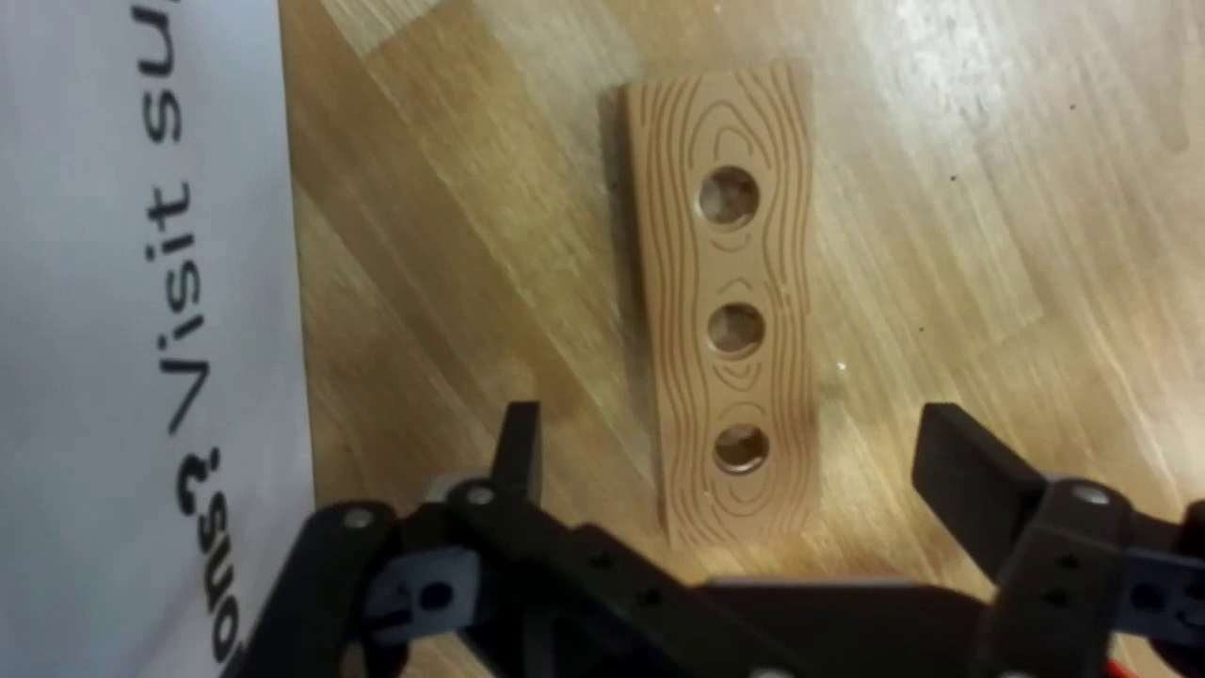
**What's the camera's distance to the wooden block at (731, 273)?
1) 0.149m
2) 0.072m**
1

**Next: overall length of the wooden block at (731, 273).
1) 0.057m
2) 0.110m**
2

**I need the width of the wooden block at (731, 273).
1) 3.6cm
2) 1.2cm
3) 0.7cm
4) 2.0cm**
1

